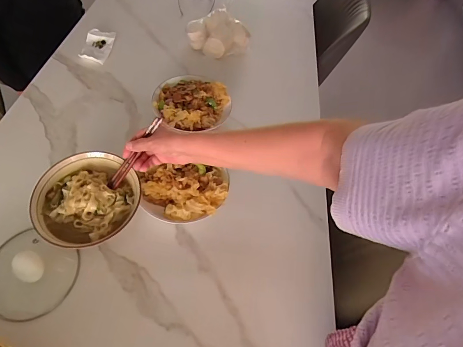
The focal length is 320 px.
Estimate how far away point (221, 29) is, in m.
0.942
